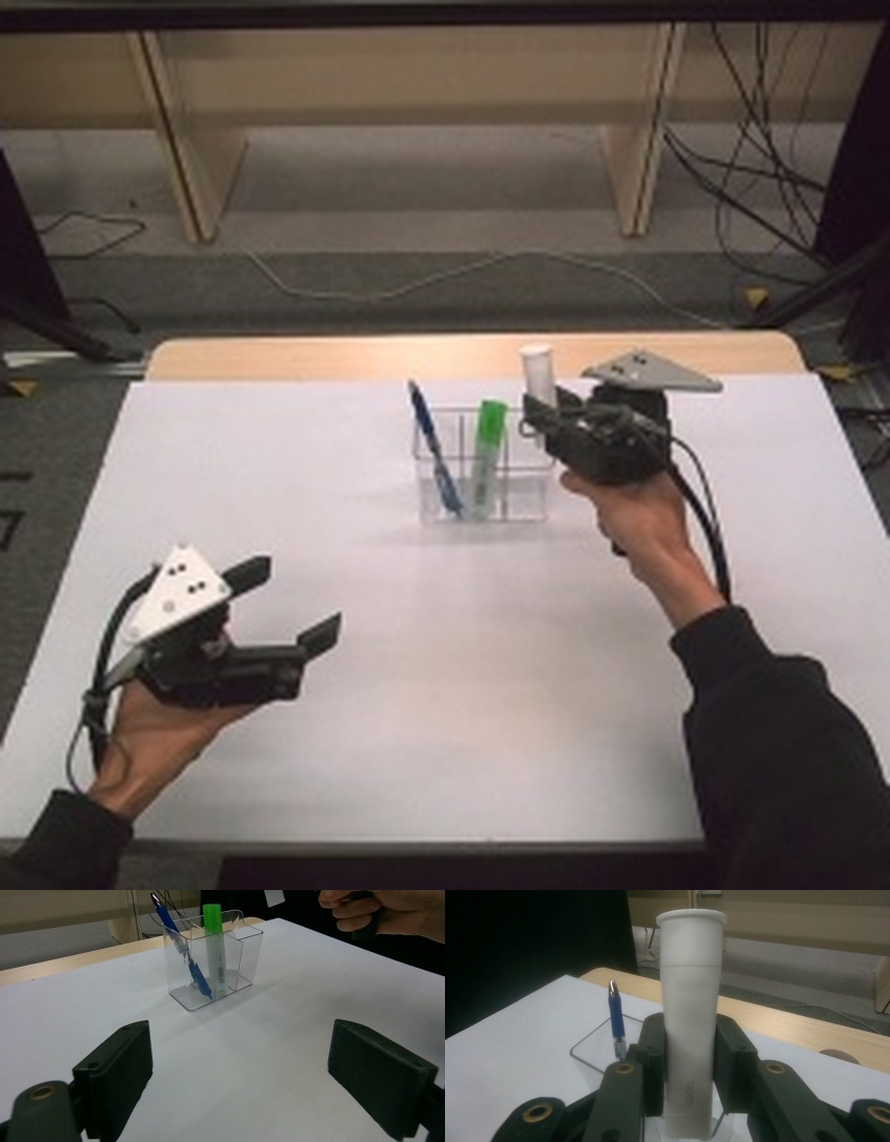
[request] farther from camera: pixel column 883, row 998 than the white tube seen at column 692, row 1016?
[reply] Yes.
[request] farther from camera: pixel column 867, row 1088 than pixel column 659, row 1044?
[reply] Yes.
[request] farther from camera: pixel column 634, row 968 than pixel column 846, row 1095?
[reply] Yes.
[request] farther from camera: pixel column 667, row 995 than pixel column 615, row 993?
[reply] No.
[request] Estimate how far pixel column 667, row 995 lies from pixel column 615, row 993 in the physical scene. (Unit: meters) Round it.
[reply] About 0.13 m.
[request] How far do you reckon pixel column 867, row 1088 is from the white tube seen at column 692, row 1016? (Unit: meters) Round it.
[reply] About 0.27 m.
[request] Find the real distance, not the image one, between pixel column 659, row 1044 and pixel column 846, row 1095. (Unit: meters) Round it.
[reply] About 0.26 m.
